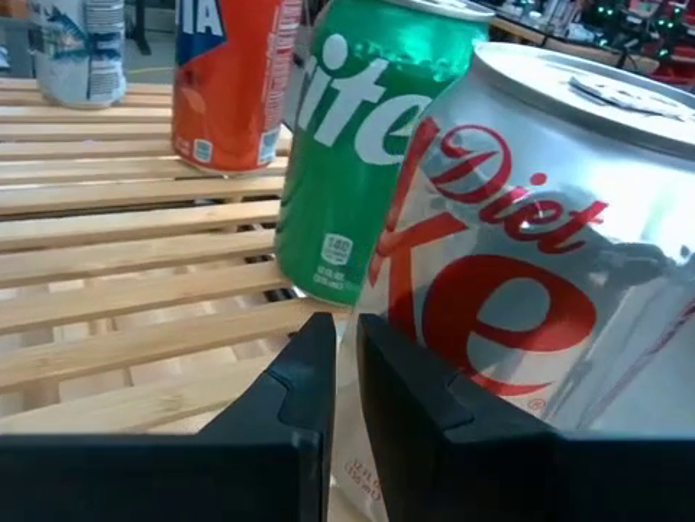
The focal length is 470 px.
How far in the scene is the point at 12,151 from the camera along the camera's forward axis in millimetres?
248

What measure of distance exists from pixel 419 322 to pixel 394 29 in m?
0.095

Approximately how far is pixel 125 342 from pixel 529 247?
5.64 inches

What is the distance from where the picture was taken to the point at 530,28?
2.870 m

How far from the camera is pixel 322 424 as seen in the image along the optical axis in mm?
63

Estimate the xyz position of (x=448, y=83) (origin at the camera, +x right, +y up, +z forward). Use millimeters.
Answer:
(32, 57, 152)

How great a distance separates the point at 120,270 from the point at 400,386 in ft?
0.546

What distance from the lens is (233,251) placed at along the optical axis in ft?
0.746

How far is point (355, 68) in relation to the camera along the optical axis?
0.495ft

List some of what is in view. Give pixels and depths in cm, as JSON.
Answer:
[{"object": "Diet Coke", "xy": [546, 248], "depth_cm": 8.4}]

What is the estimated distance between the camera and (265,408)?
0.209 ft

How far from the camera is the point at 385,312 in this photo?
110 millimetres

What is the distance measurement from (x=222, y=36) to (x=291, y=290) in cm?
13.0

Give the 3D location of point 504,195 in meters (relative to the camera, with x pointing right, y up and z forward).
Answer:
(0.027, 0.012, 0.085)

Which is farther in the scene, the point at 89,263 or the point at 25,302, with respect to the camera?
the point at 89,263

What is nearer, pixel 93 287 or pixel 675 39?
pixel 93 287

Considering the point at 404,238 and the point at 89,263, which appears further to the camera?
the point at 89,263

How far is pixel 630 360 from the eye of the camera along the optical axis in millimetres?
93
